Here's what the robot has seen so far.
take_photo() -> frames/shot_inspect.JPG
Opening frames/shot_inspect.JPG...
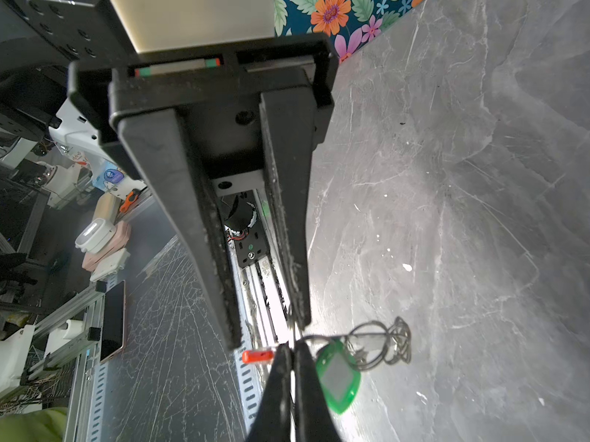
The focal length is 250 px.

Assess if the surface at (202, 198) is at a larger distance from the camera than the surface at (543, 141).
no
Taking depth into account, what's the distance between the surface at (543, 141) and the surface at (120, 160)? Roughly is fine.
50 cm
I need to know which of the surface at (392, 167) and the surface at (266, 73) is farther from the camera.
the surface at (392, 167)
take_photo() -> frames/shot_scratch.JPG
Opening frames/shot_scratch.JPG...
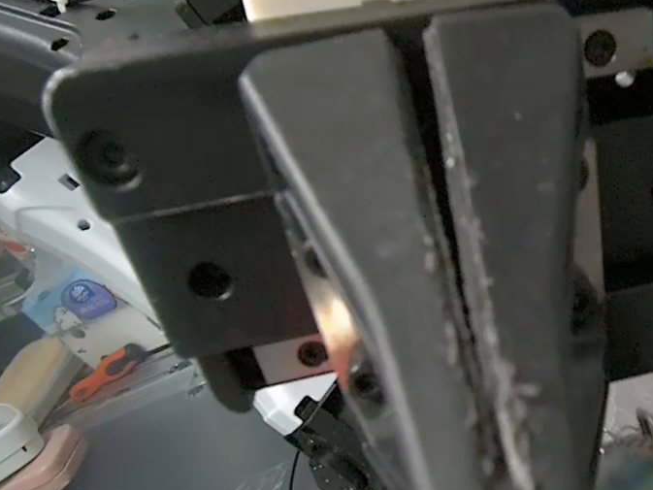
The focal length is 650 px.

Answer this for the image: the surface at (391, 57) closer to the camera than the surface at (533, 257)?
no
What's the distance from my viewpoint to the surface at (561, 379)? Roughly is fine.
5 cm
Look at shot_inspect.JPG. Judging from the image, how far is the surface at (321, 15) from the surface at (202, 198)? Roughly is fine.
69 cm
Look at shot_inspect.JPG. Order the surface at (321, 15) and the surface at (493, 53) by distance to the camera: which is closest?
the surface at (493, 53)
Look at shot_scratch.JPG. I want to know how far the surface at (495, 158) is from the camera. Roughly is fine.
7 cm
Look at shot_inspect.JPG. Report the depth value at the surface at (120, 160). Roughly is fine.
11 cm
